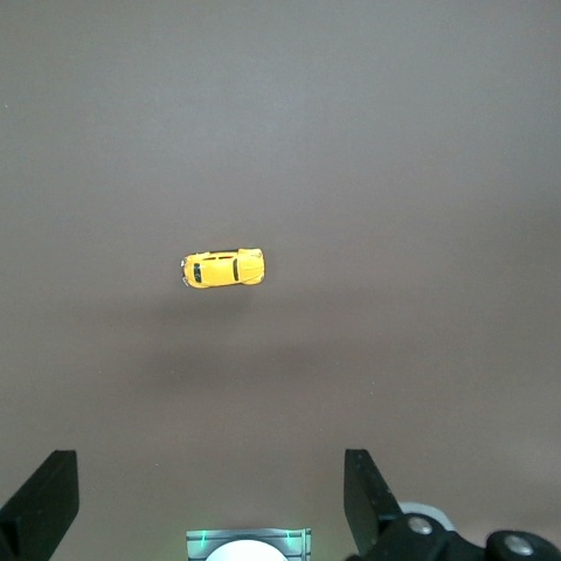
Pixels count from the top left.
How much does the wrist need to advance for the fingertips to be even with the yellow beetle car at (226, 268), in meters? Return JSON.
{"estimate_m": 0.424}

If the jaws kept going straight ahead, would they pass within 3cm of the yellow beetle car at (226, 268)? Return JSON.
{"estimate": false}

